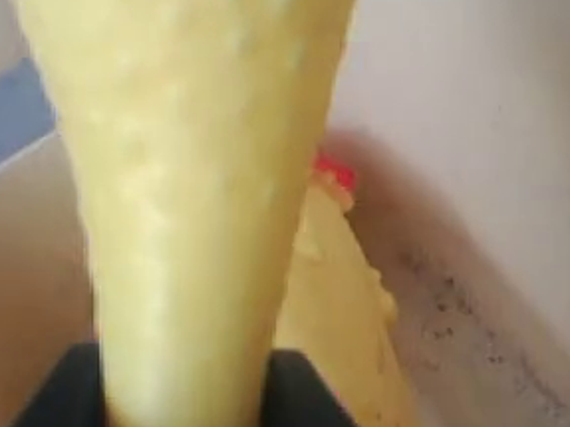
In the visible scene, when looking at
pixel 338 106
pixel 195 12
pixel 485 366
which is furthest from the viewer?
pixel 485 366

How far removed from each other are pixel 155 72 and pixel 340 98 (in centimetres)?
18.5

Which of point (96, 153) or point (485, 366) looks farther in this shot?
point (485, 366)

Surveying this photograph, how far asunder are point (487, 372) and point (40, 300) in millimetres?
130

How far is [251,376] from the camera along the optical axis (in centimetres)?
9.9

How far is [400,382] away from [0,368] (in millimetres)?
115

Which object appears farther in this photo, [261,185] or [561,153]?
[561,153]

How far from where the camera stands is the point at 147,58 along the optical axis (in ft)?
0.278

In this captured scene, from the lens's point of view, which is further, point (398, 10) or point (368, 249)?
point (368, 249)

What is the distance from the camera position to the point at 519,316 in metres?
0.277

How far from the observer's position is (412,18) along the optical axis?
223mm

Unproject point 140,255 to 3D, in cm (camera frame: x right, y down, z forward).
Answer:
(-1.4, 0.4, 9.3)

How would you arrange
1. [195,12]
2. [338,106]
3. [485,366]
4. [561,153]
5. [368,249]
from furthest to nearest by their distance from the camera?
[368,249] > [485,366] > [338,106] > [561,153] > [195,12]

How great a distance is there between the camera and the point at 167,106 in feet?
0.284

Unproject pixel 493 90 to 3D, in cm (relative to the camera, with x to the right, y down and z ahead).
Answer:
(4.4, -2.7, 21.4)

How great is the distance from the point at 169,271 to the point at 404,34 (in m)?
0.149

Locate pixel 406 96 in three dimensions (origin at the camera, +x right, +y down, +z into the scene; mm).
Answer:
(30, -29, 246)

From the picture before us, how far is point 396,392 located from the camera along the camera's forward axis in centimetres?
23.2

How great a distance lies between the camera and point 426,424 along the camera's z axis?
28.5 cm

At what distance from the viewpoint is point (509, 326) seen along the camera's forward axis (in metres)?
0.285

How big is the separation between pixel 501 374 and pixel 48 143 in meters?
0.143

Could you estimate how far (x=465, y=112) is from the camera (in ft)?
0.753
